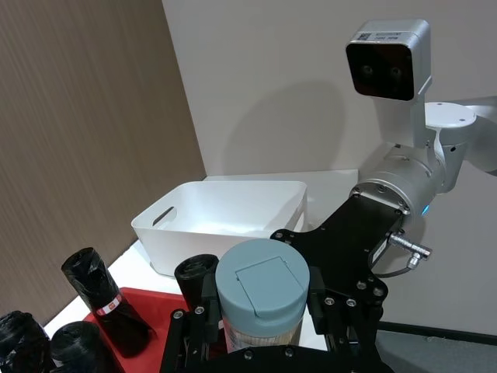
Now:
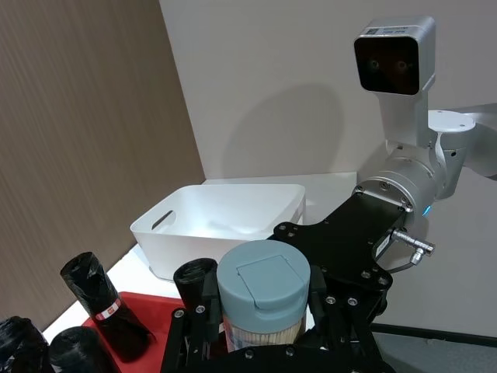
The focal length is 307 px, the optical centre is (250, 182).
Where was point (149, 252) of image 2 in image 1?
[150, 248]
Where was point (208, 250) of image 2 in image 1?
[209, 246]
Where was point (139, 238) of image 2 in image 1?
[140, 234]
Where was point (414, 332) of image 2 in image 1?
[414, 329]
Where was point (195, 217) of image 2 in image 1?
[196, 214]
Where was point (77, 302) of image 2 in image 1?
[78, 297]
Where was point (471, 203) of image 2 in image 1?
[473, 202]
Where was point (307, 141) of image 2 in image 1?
[309, 137]
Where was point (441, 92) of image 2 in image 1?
[444, 89]
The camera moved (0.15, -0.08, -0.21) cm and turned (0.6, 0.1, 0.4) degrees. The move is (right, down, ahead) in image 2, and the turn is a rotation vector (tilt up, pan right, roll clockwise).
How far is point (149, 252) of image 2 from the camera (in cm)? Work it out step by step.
In image 1: (150, 248)
Lens distortion: small
Corrected for the turn = (150, 248) rotated by (-0.6, -0.1, -0.4) degrees = (150, 252)
Parallax in x = 150 - 149 = 1 px, too small to triangulate
Depth by eye: about 55.3 cm
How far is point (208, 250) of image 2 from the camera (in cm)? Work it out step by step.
In image 1: (209, 246)
Lens distortion: small
Corrected for the turn = (209, 246) rotated by (-0.6, -0.1, -0.4) degrees = (209, 250)
Parallax in x = 209 - 208 = 1 px, too small to triangulate
Depth by eye: about 49.1 cm
